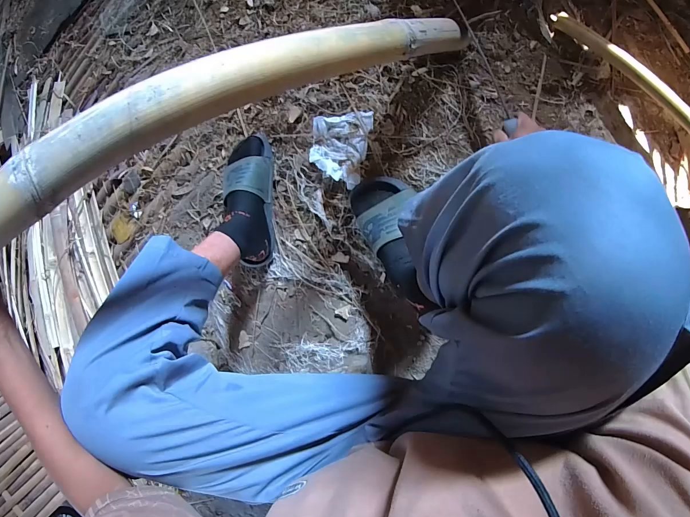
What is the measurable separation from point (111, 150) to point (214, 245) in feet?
1.151

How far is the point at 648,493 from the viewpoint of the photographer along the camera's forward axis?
106mm

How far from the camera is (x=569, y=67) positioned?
53.5cm

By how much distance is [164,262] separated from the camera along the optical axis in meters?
0.460

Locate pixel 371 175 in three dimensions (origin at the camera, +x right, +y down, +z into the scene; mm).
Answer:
(49, -161, 667)

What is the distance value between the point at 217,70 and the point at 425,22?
14.62 inches

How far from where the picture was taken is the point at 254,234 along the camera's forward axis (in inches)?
26.94

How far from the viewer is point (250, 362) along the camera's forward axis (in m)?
0.810

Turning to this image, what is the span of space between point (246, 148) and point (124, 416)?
0.590 m

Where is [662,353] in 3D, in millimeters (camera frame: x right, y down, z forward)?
(142, 38, 106)

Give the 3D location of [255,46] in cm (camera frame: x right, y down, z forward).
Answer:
(-9.6, -22.4, 31.6)

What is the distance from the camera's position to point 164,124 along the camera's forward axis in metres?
0.267

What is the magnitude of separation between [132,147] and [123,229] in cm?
79.3

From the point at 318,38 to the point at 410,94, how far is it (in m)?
0.301

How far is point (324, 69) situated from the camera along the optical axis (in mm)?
378

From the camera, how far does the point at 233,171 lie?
70.1 centimetres

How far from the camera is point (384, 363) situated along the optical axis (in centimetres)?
72.1

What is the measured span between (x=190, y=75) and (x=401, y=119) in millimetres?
441
